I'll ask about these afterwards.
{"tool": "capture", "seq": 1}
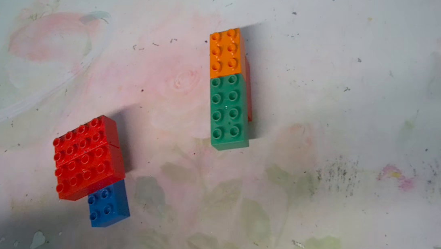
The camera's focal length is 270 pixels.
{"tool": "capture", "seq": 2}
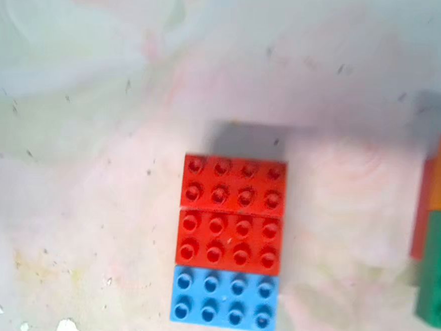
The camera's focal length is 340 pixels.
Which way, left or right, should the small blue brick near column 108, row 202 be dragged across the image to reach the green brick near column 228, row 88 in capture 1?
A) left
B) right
B
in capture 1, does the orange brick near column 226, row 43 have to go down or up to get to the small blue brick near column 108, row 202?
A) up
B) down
B
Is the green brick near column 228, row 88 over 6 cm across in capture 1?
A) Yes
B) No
B
